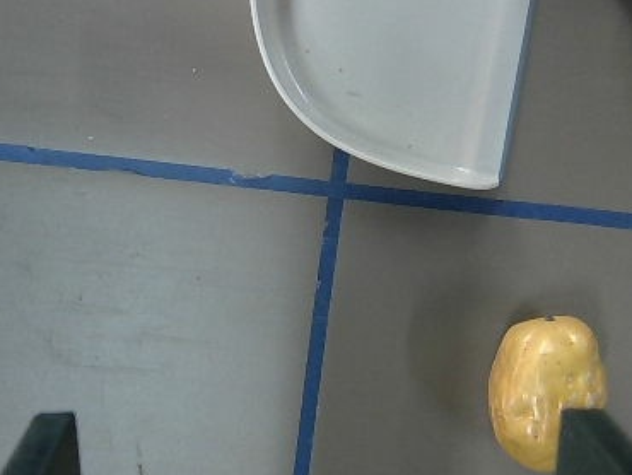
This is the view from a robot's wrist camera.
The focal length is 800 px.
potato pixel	(x=547, y=388)
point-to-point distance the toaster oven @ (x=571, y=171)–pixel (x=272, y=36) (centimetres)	Not found.
